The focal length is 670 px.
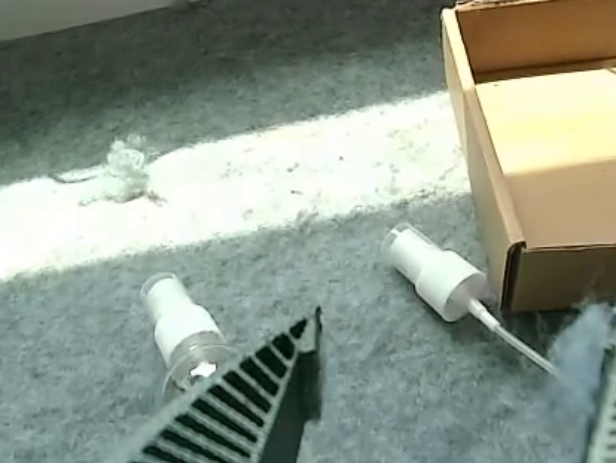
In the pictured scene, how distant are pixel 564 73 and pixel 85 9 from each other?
0.306 m

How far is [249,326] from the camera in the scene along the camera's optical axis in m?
0.273

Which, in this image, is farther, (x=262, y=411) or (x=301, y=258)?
(x=301, y=258)

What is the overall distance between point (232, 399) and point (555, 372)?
16.6cm

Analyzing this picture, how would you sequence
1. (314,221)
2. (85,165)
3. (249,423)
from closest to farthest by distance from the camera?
1. (249,423)
2. (314,221)
3. (85,165)

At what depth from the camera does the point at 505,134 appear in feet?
1.044

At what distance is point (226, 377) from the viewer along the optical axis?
112 millimetres

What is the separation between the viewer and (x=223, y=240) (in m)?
0.307

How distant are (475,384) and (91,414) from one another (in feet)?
0.473

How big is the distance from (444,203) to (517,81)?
9.1cm

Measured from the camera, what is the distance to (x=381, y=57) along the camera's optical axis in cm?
37.9

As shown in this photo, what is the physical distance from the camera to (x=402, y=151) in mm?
327

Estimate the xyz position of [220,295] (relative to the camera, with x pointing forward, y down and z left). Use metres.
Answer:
(0.286, 0.027, 0.037)

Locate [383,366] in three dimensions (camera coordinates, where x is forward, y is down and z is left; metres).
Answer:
(0.251, 0.051, -0.028)

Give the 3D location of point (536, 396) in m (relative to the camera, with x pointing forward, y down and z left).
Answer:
(0.234, 0.058, -0.080)

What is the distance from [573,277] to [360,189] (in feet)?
0.365

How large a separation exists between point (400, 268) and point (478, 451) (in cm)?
7.7

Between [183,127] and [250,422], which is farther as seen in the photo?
[183,127]

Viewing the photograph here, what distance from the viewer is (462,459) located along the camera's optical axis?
22.4cm

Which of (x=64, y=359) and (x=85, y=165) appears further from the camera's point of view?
(x=85, y=165)

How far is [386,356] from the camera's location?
254 millimetres

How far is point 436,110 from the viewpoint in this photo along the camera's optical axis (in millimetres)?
341

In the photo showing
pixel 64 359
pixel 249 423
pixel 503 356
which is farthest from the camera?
pixel 64 359
